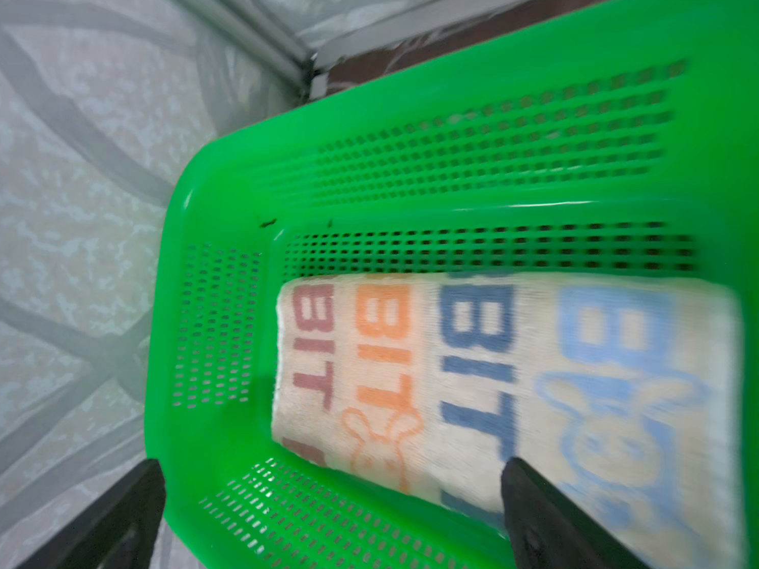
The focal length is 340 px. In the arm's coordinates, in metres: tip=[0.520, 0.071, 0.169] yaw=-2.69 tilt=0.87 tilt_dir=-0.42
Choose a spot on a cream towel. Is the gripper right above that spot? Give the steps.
Cream towel: at (437, 373)
Spot straight below the gripper: (467, 409)
Error right in the picture ≈ -0.015 m
Error up in the picture ≈ 0.019 m
Picture right, in the arm's axes = (cos(yaw), sin(yaw)) = (cos(-2.69), sin(-2.69)) = (-0.900, -0.436)
Picture up, in the arm's axes = (-sin(yaw), cos(yaw)) = (0.436, -0.900)
Move = error right * picture right + error up * picture up = -0.015 * (-0.900, -0.436) + 0.019 * (0.436, -0.900) = (0.022, -0.011) m
New position = tip + move = (0.520, 0.071) + (0.022, -0.011) = (0.542, 0.060) m
Length of the move = sqrt(0.022^2 + (-0.011)^2) = 0.025 m
Lined up (within 0.02 m)? 0.025 >= 0.02, so no
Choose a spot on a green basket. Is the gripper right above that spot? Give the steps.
Green basket: at (607, 142)
Spot straight below the gripper: (467, 409)
Error right in the picture ≈ 0.075 m
Error up in the picture ≈ 0.116 m
Picture right, in the arm's axes = (cos(yaw), sin(yaw)) = (cos(-2.69), sin(-2.69)) = (-0.900, -0.436)
Picture up, in the arm's axes = (-sin(yaw), cos(yaw)) = (0.436, -0.900)
Move = error right * picture right + error up * picture up = 0.075 * (-0.900, -0.436) + 0.116 * (0.436, -0.900) = (-0.017, -0.137) m
New position = tip + move = (0.520, 0.071) + (-0.017, -0.137) = (0.503, -0.066) m
Length of the move = sqrt((-0.017)^2 + (-0.137)^2) = 0.138 m
Lined up (within 0.02 m)? 0.138 >= 0.02, so no
